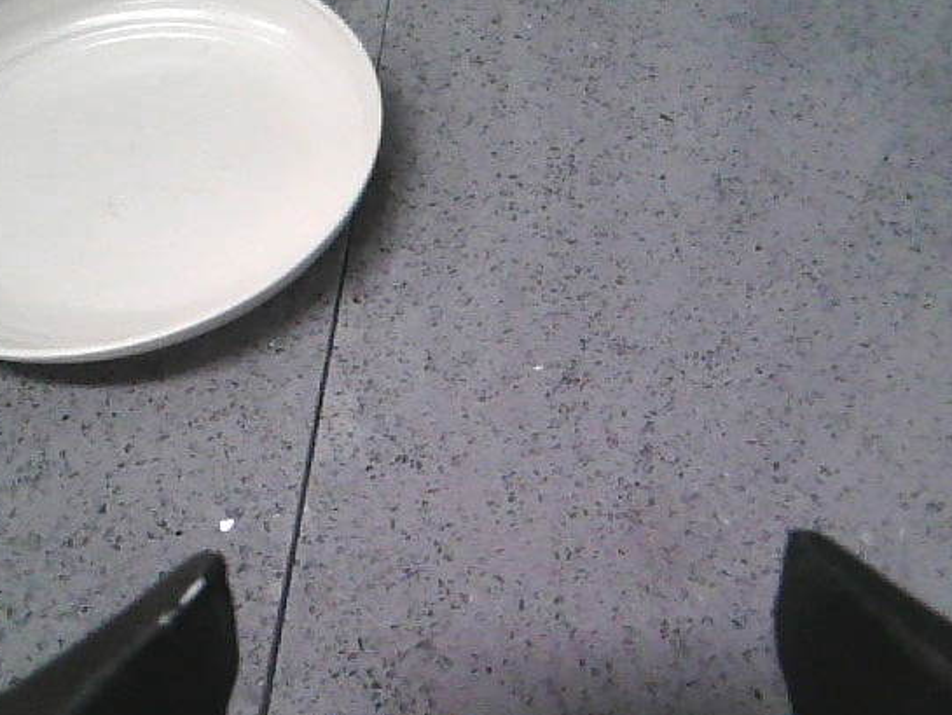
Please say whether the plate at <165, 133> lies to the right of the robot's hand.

no

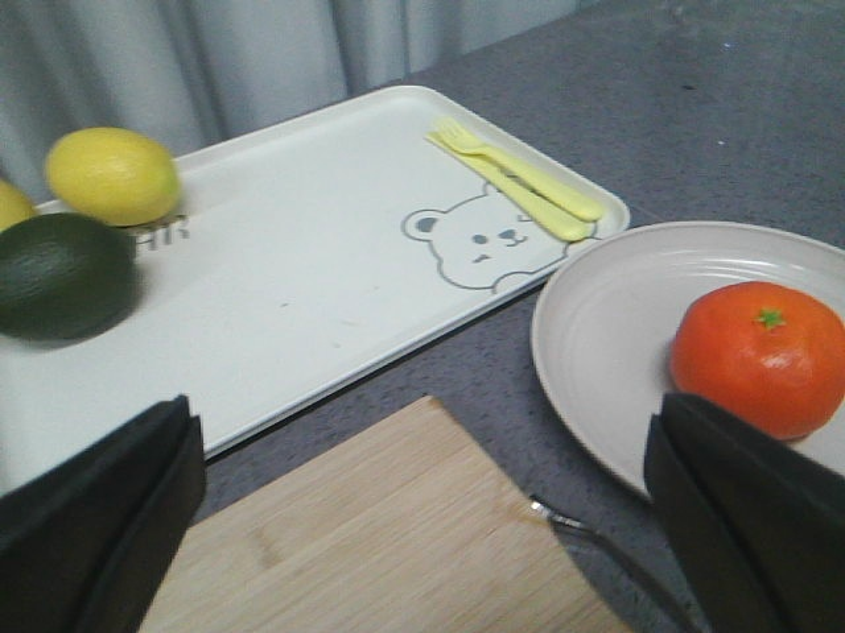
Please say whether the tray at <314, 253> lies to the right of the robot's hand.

no

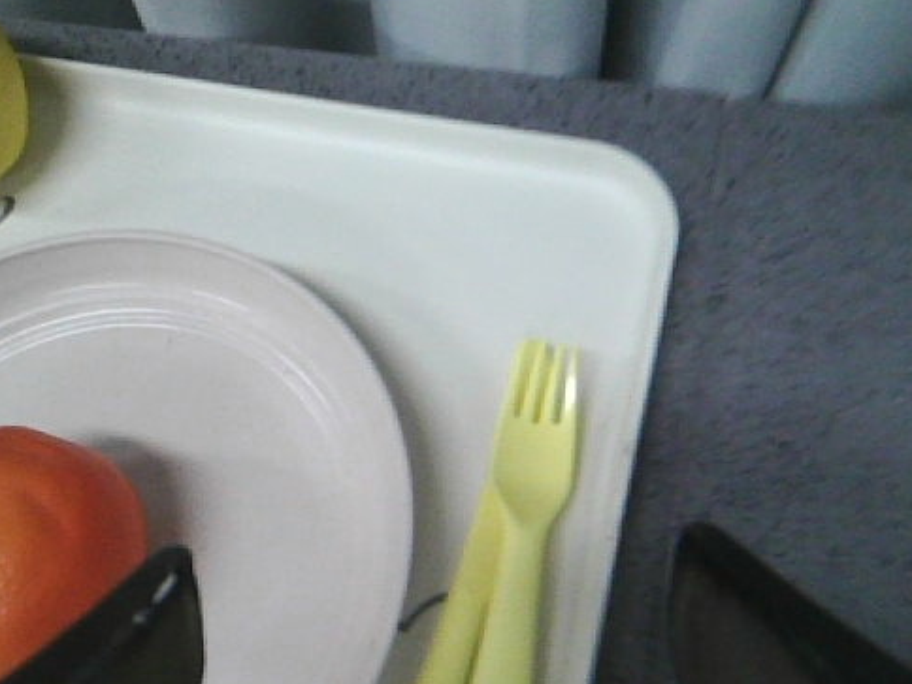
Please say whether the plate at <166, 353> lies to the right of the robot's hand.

no

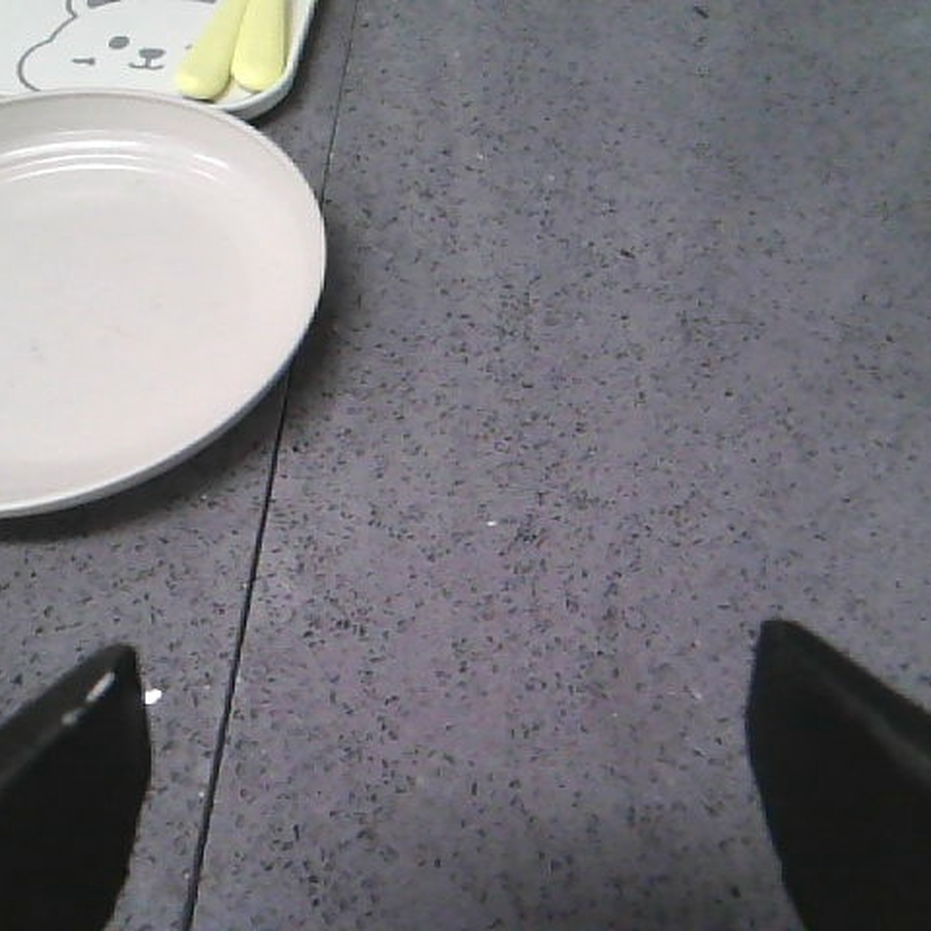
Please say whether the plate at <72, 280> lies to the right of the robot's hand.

no

